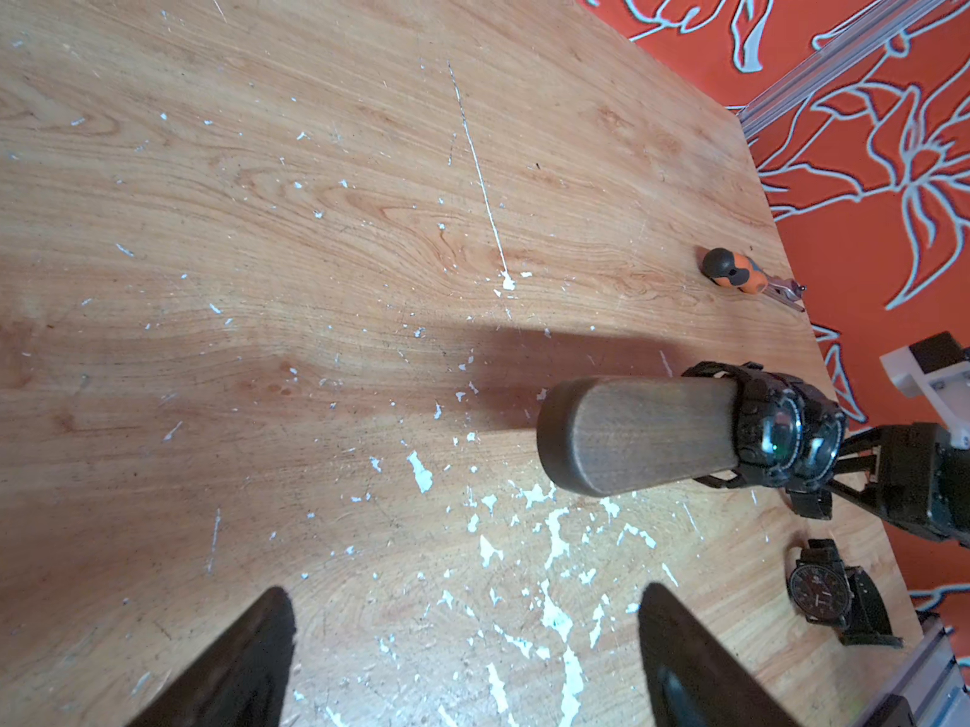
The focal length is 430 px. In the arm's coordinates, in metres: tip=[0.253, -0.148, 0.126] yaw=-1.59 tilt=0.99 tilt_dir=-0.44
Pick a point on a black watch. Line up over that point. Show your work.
Black watch: at (831, 592)
Where the gripper would land: (325, 582)
Error right in the image ≈ 0.407 m
Error up in the image ≈ -0.017 m
Image right, in the arm's axes = (cos(yaw), sin(yaw)) = (cos(-1.59), sin(-1.59)) = (-0.019, -1.000)
Image up, in the arm's axes = (-sin(yaw), cos(yaw)) = (1.000, -0.019)
Move = error right × image right + error up × image up = 0.407 × (-0.019, -1.000) + (-0.017) × (1.000, -0.019) = (-0.025, -0.407) m
New position = tip + move = (0.253, -0.148) + (-0.025, -0.407) = (0.228, -0.555) m
Distance to move = √((-0.025)² + (-0.407)²) = 0.408 m
Already lined up (within 0.02 m)? 0.408 ≥ 0.02, so no
